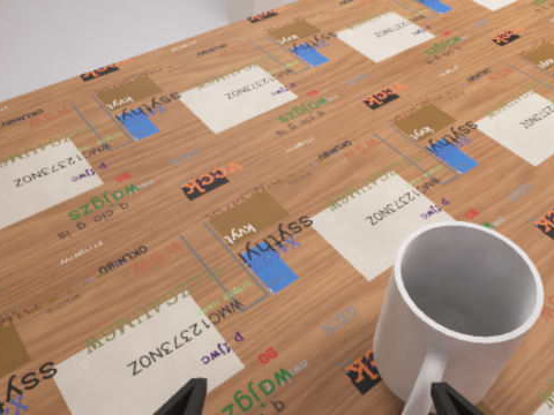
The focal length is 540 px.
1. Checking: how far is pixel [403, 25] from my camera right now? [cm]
Somewhere near 60.0 cm.
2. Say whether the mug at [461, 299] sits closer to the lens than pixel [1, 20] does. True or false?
true
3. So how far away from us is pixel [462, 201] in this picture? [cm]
I'd say 41.6 cm.
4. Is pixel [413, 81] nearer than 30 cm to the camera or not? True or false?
false
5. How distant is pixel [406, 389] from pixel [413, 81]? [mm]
329 mm
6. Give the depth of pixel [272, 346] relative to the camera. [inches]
I'd say 13.1 in.
